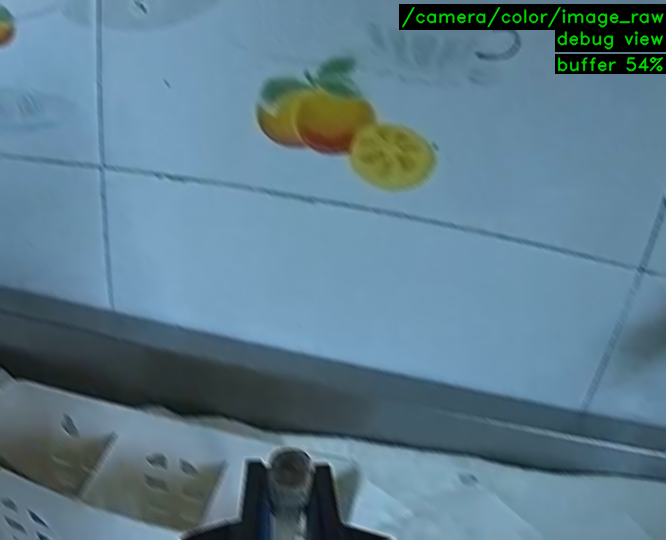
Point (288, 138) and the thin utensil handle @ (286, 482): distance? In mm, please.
Looks like 254 mm.

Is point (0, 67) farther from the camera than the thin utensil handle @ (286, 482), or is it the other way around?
point (0, 67)

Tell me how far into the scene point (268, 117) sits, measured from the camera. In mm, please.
Point (268, 117) sits about 342 mm away.

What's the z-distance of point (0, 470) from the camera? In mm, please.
The depth is 258 mm.

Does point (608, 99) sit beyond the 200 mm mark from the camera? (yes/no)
yes

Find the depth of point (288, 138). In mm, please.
About 345 mm.

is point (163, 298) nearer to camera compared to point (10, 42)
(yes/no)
no

